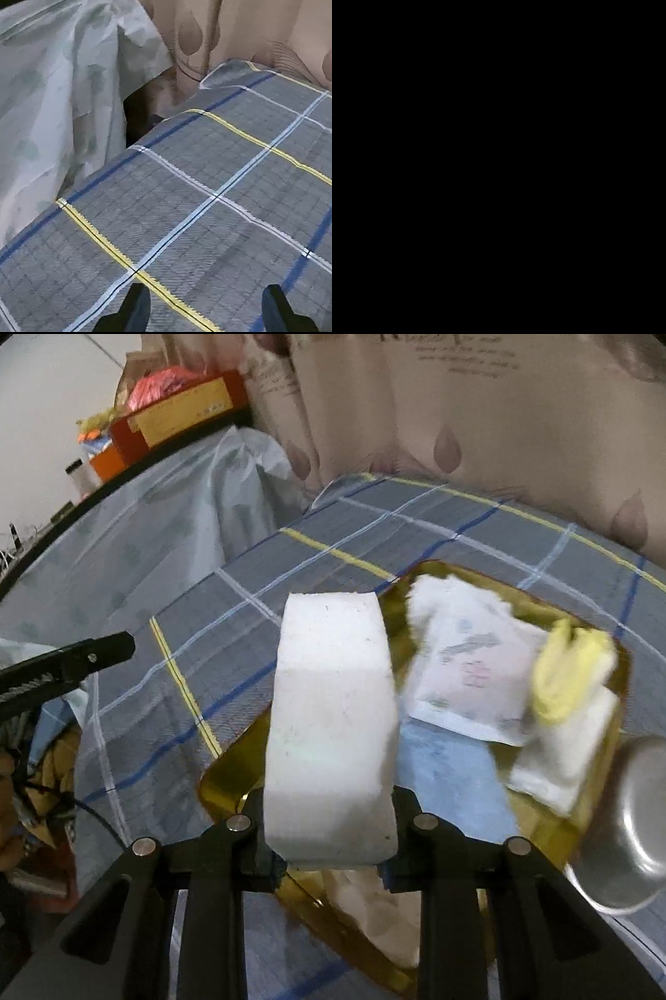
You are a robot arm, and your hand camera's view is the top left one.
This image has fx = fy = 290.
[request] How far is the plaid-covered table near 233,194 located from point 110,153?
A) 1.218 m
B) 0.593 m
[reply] B
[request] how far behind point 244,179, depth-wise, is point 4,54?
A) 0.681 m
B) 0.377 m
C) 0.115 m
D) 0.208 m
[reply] D
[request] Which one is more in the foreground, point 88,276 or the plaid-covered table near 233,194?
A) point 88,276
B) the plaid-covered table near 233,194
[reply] A
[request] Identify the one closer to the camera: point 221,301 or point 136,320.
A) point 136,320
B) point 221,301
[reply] A
